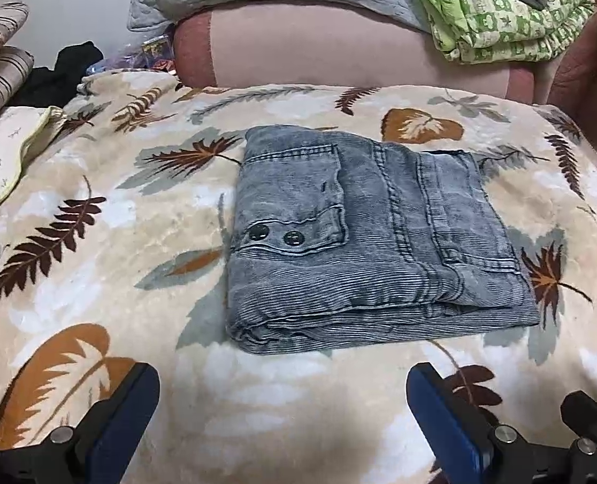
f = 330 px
Q: For this image, is the camera closer to the leaf-patterned blanket at x=78, y=293 or not, when compared with the pink bolster at x=336, y=49?
A: yep
Q: Is the grey-blue denim pants at x=367, y=241 farther from the camera than point x=63, y=123, or is it the other way around?
A: point x=63, y=123
Q: Compute the depth of point x=72, y=364 in camera coordinates. Give it in mm. No need to be exact.
A: 178 mm
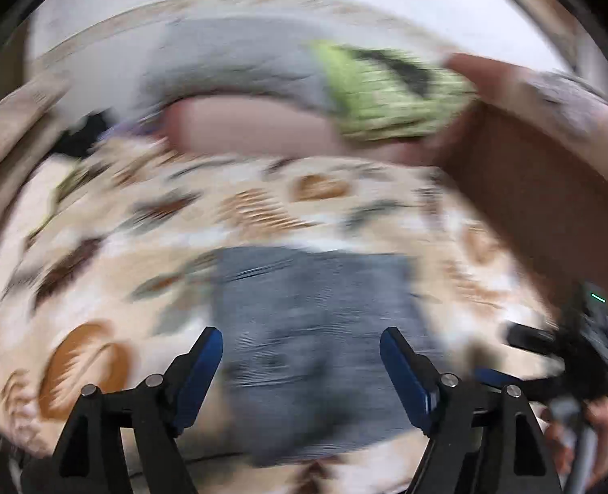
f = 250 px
Q: For this image, is the camera closer to the pants at x=317, y=351 or not, when compared with the lime-green patterned pillow at x=386, y=96?
A: yep
Q: Is point x=328, y=350 farther from the camera than point x=377, y=196, or is it the other way around?
A: point x=377, y=196
Q: Compute the depth of the grey pillow at x=228, y=68 in camera coordinates. Give it in mm. No need to be exact.
A: 494 mm
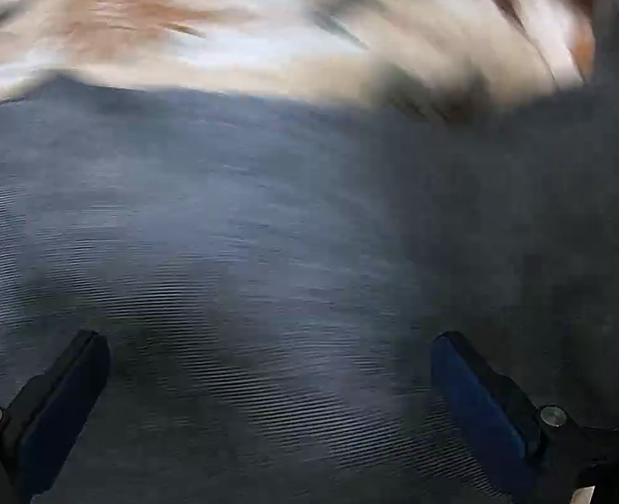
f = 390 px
Q: For this image, is the camera closer to the patterned bedspread at x=155, y=4 or not, when compared with point x=227, y=295?
A: nope
Q: Is point x=73, y=225 farther from the camera than point x=366, y=91, or is it the other way around?
A: point x=366, y=91
Q: Compute the depth of point x=492, y=261 in camera coordinates. Give it in mm. No need to be exact.
A: 157 mm
